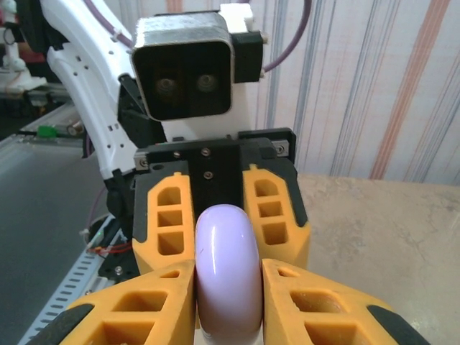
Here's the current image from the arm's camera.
How far is it from the fingertips to the case?
1.6 cm
